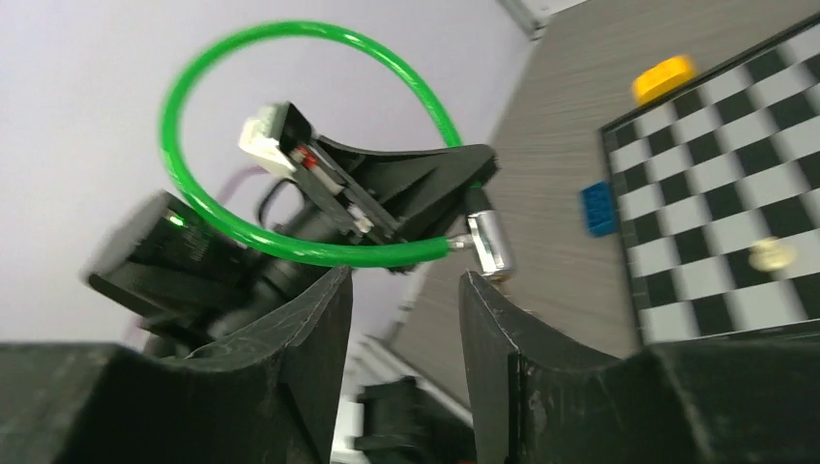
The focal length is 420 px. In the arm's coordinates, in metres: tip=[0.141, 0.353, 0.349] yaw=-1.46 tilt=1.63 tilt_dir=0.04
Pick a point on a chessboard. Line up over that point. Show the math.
Chessboard: pixel (713, 150)
Going straight down, the gripper lands at: (731, 461)
Offset right in the image ~ 0.115 m (as if seen from straight overhead; perspective puts the point's pixel left of the landing spot)
Offset up in the image ~ 0.262 m
Image right, in the arm's axes = (cos(yaw), sin(yaw)) = (cos(-1.46), sin(-1.46)) = (0.111, -0.994)
Image up, in the arm's axes = (-sin(yaw), cos(yaw)) = (0.994, 0.111)
Move = offset right * image right + offset up * image up = 0.115 * (0.111, -0.994) + 0.262 * (0.994, 0.111) = (0.273, -0.085) m
New position = tip + move = (0.141, 0.353) + (0.273, -0.085) = (0.414, 0.268) m
Distance to move = sqrt(0.273**2 + (-0.085)**2) = 0.286 m
Lined up to begin with (within 0.02 m)? 0.286 >= 0.02, so no
